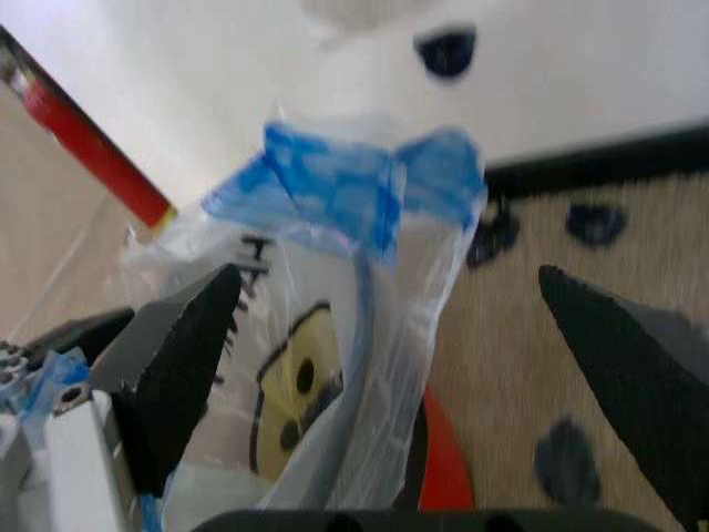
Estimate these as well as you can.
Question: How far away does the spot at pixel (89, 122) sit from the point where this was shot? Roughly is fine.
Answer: 0.81 meters, roughly.

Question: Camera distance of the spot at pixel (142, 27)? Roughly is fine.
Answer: It's roughly 0.53 meters from the lens.

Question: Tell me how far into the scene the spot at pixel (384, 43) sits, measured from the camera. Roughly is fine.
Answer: Roughly 0.41 meters from the viewpoint.

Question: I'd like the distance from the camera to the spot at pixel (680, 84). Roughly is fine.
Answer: The depth is 0.32 meters.

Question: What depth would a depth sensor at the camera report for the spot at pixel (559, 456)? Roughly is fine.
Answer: 0.33 meters from the camera.

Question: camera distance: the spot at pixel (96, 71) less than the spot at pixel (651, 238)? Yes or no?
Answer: No

